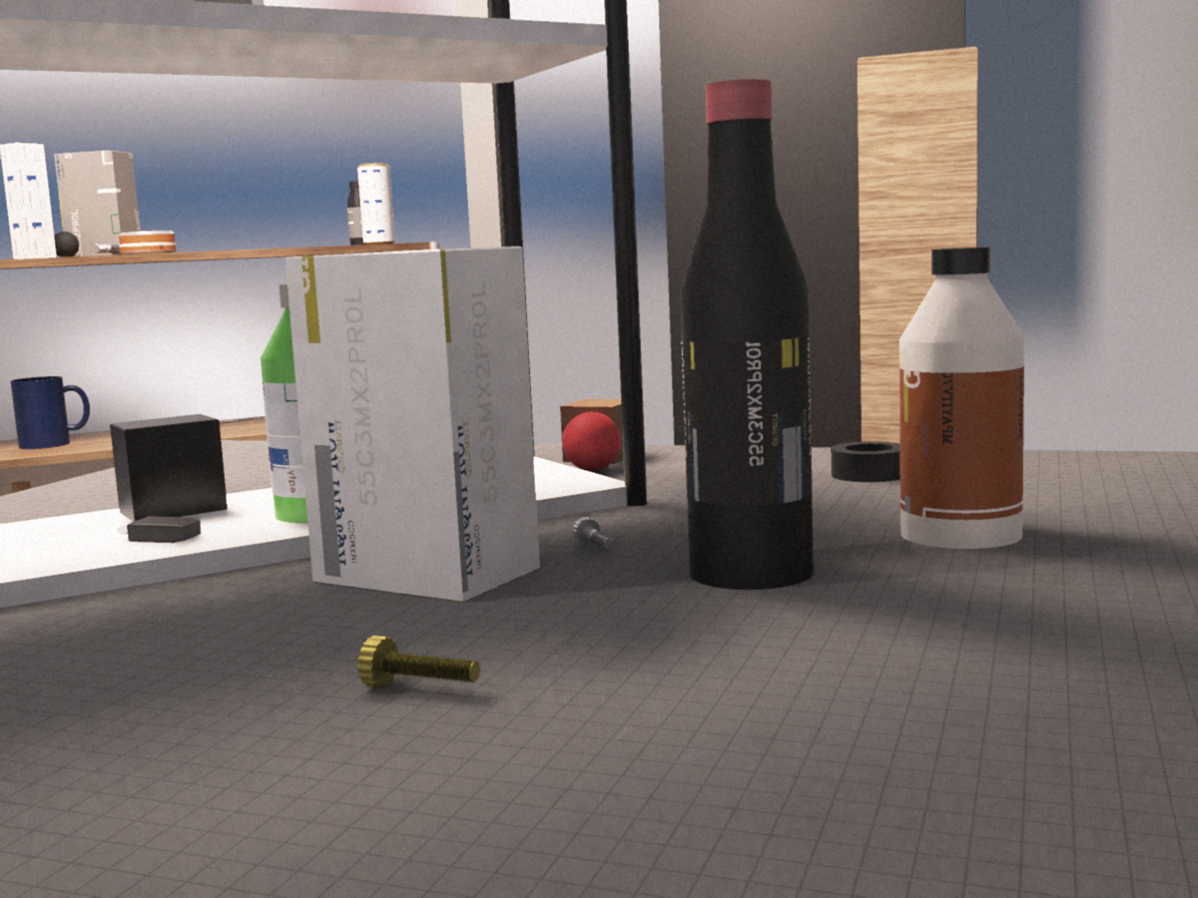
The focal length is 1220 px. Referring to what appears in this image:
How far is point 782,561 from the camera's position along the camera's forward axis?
22.34 inches

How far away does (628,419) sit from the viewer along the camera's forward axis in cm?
75.5

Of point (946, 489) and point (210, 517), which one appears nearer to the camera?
point (946, 489)

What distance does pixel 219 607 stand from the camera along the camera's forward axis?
1.903ft

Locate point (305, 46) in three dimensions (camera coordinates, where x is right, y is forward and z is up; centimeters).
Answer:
(-16.2, 67.7, 22.3)

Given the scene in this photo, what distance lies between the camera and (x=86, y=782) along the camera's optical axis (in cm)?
38.7

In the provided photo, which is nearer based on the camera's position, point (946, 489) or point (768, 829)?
point (768, 829)

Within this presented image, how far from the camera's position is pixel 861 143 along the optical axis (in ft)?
8.463

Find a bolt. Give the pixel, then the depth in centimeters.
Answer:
(590, 533), 65.8 centimeters

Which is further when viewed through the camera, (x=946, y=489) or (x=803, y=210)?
(x=803, y=210)

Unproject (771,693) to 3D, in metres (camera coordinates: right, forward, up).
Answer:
(0.061, 0.436, -0.087)

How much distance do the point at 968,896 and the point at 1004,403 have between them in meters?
0.362

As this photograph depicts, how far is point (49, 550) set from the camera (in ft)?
2.168

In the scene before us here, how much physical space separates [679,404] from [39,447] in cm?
149.7

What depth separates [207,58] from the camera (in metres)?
0.701

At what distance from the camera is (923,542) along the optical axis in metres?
0.635

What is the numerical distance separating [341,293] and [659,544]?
0.217 meters

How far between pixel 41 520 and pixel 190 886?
489 millimetres
